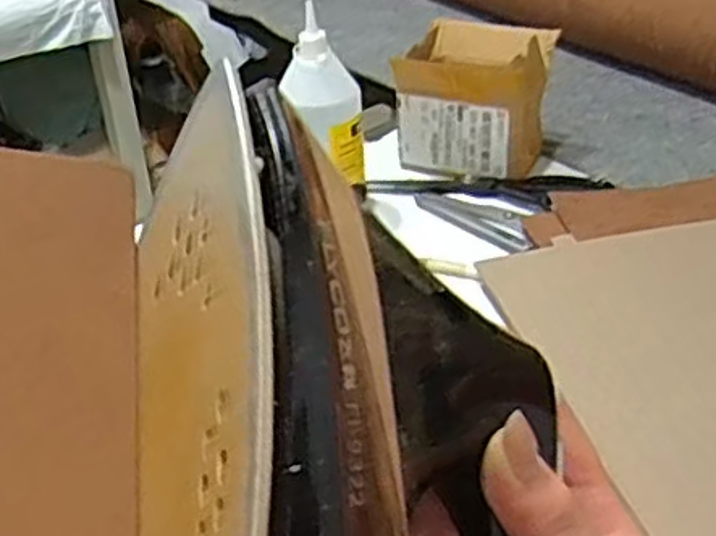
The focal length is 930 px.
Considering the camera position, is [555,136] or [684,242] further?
[555,136]

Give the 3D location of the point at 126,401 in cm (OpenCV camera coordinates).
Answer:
(-6.0, 3.4, 23.7)

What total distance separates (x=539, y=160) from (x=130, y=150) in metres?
1.094

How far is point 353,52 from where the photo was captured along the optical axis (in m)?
1.319

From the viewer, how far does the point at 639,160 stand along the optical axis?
94.8cm

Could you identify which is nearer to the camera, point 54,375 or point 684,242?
point 54,375

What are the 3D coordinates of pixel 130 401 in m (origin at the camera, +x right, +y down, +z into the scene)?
(-0.059, 0.035, 0.237)

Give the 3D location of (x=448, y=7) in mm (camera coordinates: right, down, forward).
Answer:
(127, -367, 1316)

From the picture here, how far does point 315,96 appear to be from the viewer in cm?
82.1

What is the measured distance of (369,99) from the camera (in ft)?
3.811

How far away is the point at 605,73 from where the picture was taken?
111.3 centimetres

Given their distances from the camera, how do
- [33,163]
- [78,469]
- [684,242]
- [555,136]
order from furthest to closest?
[555,136]
[684,242]
[33,163]
[78,469]

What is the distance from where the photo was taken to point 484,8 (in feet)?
4.411

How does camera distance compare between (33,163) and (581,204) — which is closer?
(33,163)

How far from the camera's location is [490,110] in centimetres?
88.1

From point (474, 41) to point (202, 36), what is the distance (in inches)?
53.06

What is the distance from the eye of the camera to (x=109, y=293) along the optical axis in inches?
9.62

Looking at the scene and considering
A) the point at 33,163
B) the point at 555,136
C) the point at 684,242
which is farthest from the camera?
the point at 555,136

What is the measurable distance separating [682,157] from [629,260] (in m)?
0.230

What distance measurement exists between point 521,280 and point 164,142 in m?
1.521

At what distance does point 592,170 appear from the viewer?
930 millimetres

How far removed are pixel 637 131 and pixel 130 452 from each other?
34.30 inches

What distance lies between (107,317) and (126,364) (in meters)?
0.013
